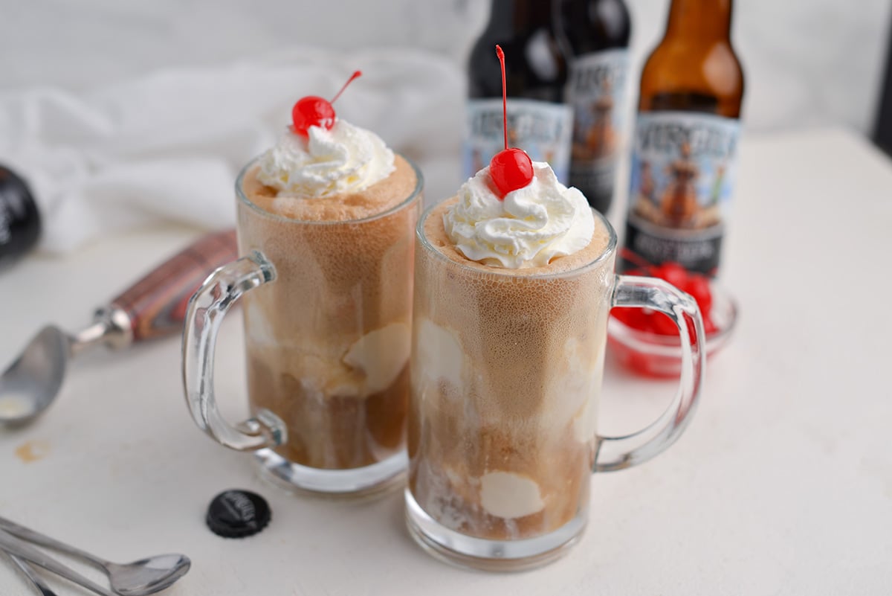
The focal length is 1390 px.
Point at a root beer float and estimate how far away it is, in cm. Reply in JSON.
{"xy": [519, 367], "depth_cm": 56.3}
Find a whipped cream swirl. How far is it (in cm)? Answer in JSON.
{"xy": [520, 220], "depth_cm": 55.6}
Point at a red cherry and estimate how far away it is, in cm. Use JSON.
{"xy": [513, 158], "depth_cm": 56.0}
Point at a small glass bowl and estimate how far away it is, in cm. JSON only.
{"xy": [668, 346], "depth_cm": 74.3}
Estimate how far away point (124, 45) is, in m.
0.972
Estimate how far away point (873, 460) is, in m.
0.695
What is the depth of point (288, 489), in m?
0.661
